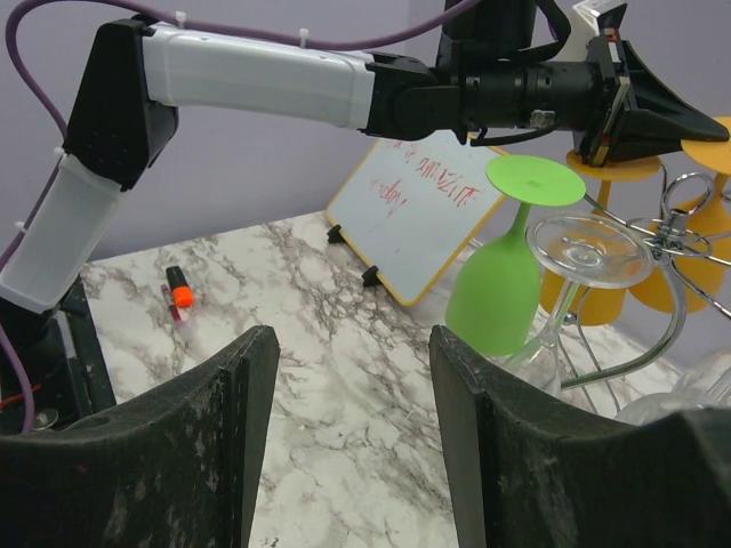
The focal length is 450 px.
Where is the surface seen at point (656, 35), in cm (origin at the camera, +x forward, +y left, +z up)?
(58.2, -37.8, 31.8)

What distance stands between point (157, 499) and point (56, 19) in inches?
30.72

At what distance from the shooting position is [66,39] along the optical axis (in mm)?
628

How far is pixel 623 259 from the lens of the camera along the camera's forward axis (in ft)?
0.858

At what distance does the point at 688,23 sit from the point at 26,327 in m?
0.858

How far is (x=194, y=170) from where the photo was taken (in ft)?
2.736

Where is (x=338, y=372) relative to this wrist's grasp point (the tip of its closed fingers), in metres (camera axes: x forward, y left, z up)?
(0.461, 0.035, -0.110)

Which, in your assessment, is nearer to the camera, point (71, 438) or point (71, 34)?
point (71, 438)

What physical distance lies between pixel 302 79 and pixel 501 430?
349 millimetres

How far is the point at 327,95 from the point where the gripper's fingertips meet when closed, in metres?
0.275

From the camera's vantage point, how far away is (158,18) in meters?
0.357

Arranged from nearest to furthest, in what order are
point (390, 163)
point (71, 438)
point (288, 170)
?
point (71, 438) → point (390, 163) → point (288, 170)

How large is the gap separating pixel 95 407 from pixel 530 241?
528mm

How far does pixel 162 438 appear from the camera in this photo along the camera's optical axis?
68mm

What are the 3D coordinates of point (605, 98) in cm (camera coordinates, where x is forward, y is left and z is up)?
(35.0, -18.7, 14.1)

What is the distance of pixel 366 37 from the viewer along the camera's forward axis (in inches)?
35.22

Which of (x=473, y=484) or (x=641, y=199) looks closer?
(x=473, y=484)

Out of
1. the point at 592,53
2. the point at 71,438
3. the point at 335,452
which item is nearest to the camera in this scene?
the point at 71,438

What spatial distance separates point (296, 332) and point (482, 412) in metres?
0.604

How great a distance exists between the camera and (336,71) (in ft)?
1.163

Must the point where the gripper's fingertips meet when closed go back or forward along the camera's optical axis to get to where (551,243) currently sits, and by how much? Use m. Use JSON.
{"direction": "forward", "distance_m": 0.117}

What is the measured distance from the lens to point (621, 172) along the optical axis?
36.7cm

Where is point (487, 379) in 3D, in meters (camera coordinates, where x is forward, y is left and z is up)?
(0.094, -0.025, -0.021)

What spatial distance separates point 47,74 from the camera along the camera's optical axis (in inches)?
25.04

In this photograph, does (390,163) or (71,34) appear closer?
(71,34)

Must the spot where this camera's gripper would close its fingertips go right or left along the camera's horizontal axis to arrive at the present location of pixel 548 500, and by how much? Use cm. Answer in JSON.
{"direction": "right", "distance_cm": 2.8}
